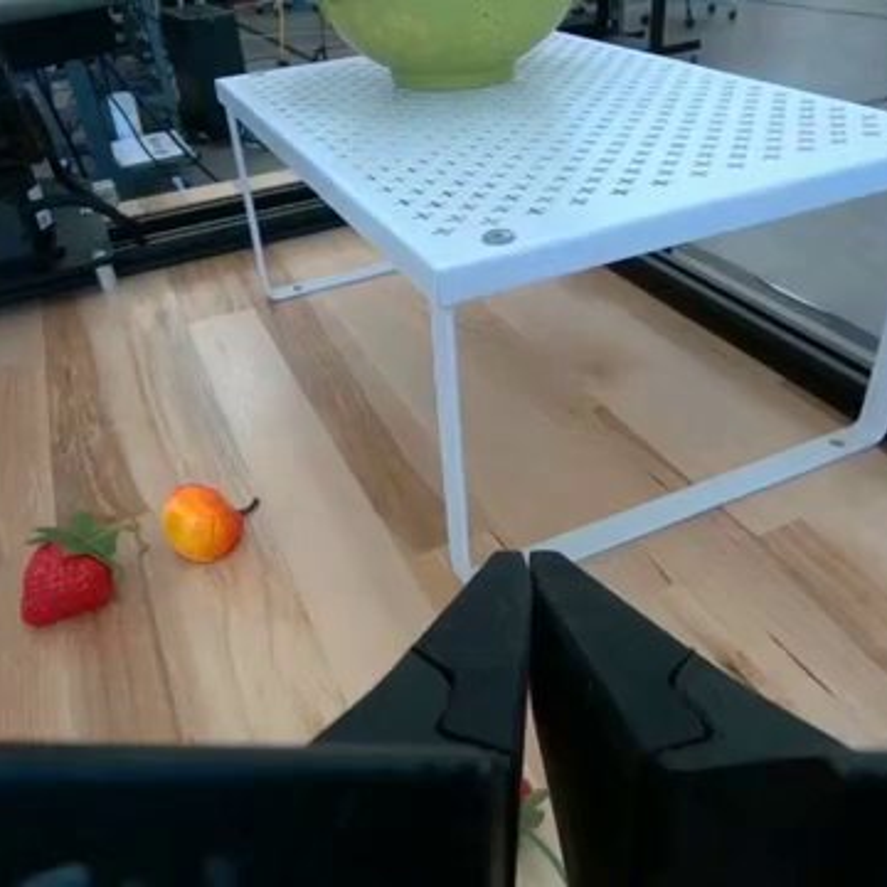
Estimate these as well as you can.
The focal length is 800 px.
* **pre-approach fingertip alignment for the white perforated rack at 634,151:** 2.2 inches to the right and 2.1 inches up
* **the small orange fruit distance (gripper tips):** 9.6 inches
* **hand lateral shift for the strawberry at 70,565:** 6.2 inches to the left
* **end effector approach distance the strawberry at 70,565:** 6.7 inches
